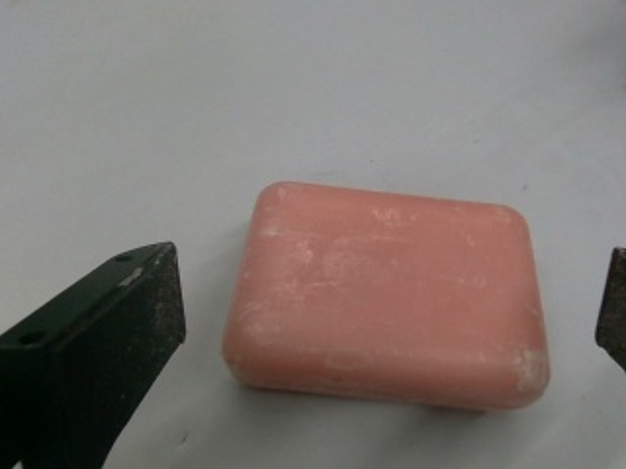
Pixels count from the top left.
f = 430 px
Operator: The spot at pixel (333, 315) is how far from the spot at pixel (576, 405)? (Unit: cm) A rough figure will do. Write numbers in words.
Robot: Eight centimetres
Operator: From where this photo was taken, how far away is the spot at pixel (529, 425)? (Unit: cm) A rough figure will do. Write numbers in words.
Robot: Eleven centimetres
Operator: the camera and the spot at pixel (237, 430) less than 6 centimetres apart?
Robot: No
Operator: Between the spot at pixel (268, 264) and the spot at pixel (529, 425), how far is it? (Unit: cm) A rough figure will do. Write numbers in words.
Robot: Eight centimetres
Operator: What is the depth value of the spot at pixel (89, 319)? (Unit: cm) A rough figure will do. Write numbers in words.
Robot: Seven centimetres
